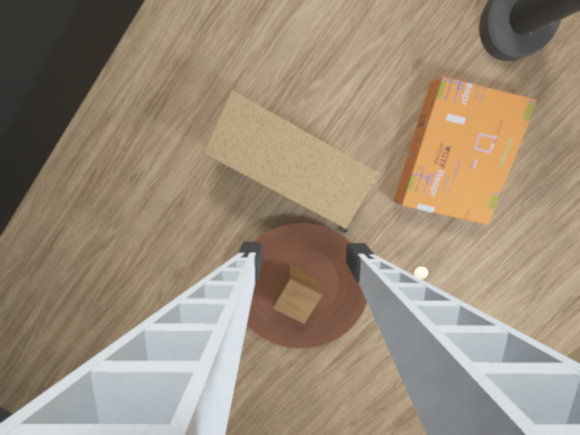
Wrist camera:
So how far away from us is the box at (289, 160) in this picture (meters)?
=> It's roughly 0.320 m from the lens.
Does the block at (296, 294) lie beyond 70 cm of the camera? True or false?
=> False.
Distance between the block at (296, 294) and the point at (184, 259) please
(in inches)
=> I'd say 7.1 in.
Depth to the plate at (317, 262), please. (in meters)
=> Looks like 0.429 m.
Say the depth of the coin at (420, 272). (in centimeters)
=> The camera is 43.5 cm from the coin at (420, 272).
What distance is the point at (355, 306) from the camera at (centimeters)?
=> The camera is 43.2 cm from the point at (355, 306).
